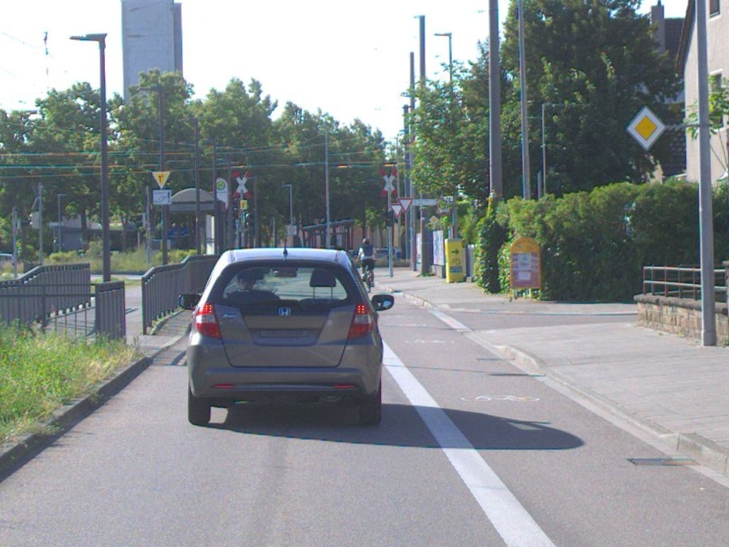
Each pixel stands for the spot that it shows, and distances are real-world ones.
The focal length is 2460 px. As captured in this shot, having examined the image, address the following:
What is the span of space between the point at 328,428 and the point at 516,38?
45.0 metres

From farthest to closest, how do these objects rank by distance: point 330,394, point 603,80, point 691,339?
point 603,80, point 691,339, point 330,394

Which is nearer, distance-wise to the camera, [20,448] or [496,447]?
[20,448]

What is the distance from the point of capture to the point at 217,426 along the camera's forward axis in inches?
804

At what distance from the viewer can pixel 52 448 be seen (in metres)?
18.2

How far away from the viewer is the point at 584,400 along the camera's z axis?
80.6 feet

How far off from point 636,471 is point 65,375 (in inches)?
286

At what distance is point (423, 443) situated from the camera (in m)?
19.3

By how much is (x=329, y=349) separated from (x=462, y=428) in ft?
4.88

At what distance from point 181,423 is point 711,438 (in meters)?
4.81

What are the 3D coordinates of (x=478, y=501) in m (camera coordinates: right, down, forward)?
(0.70, 1.38, 15.03)

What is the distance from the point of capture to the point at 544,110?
71.6 meters

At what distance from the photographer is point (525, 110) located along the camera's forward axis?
72035mm

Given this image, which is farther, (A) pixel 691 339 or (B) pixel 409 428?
(A) pixel 691 339

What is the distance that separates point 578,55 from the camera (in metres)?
73.6

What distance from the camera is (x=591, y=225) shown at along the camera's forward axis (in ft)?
184

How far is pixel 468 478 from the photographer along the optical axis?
16.4 metres

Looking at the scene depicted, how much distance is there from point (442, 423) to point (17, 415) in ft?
12.3

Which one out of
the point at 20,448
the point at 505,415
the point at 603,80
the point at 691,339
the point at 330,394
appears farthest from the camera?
the point at 603,80

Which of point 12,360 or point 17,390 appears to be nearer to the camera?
point 17,390

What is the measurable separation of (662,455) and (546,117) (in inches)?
2120

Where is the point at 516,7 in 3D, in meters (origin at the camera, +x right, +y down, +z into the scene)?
(3.98, -6.91, 64.49)

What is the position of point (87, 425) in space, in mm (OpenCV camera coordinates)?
(-2337, 1271, 20694)
